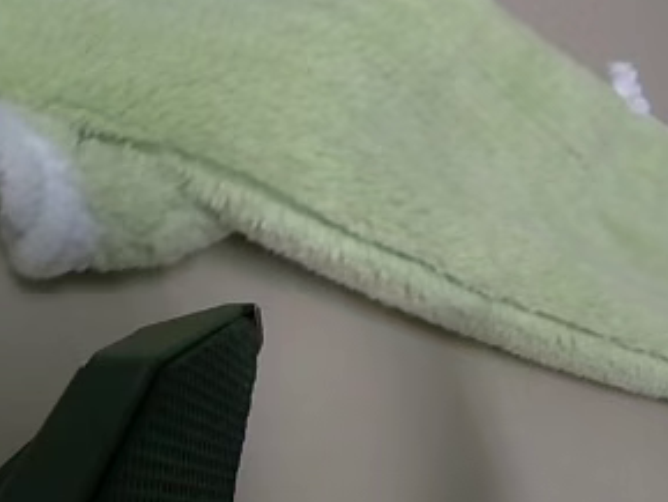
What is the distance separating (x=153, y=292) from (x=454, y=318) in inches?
2.70

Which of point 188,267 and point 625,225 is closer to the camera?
point 188,267

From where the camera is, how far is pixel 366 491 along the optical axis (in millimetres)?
163

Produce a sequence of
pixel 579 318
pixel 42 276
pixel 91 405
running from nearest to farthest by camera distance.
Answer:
1. pixel 91 405
2. pixel 42 276
3. pixel 579 318

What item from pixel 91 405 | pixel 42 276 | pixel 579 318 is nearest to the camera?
pixel 91 405

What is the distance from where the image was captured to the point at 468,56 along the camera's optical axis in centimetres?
23.8

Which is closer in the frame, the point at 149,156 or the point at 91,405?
the point at 91,405

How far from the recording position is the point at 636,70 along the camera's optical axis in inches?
15.58

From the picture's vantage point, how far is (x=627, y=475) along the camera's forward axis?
0.21 metres

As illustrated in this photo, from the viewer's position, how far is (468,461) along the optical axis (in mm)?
182

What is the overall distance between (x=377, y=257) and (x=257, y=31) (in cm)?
5.3

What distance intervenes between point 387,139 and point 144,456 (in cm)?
13.3

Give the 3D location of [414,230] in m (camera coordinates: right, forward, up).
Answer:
(0.017, 0.192, 0.004)

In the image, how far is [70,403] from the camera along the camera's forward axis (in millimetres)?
76

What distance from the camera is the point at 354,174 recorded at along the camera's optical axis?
0.18 meters

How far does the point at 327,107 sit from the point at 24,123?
63 millimetres

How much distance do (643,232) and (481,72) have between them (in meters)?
0.07

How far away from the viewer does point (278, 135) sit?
177 millimetres

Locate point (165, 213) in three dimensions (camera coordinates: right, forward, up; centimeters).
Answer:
(-2.8, 15.7, 0.6)

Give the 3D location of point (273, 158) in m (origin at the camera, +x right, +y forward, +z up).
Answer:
(-0.011, 0.174, 0.017)

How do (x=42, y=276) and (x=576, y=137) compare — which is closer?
(x=42, y=276)

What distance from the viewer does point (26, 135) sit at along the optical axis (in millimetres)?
144
